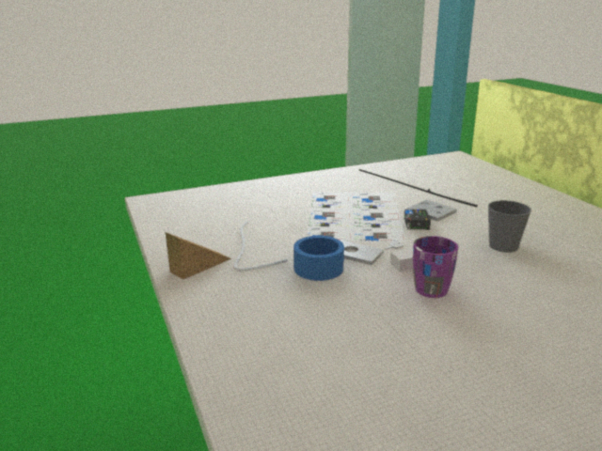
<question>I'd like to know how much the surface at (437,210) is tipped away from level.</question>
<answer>roughly 1°</answer>
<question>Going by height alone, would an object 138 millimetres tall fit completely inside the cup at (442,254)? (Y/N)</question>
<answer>N</answer>
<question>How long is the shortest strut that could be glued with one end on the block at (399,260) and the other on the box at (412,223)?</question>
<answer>roughly 144 millimetres</answer>
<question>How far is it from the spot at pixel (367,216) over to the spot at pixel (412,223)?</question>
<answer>roughly 120 millimetres</answer>
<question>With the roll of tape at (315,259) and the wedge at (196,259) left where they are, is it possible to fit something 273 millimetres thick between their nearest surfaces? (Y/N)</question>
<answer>N</answer>
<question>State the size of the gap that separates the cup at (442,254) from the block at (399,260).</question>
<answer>roughly 46 millimetres</answer>
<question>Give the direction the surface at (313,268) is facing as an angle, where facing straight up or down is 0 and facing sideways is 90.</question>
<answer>roughly 90°</answer>
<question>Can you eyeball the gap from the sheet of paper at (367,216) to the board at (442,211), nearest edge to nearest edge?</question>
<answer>roughly 19 millimetres</answer>
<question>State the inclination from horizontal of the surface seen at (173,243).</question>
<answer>roughly 89°</answer>
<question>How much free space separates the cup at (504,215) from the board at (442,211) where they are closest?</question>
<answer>roughly 138 millimetres</answer>
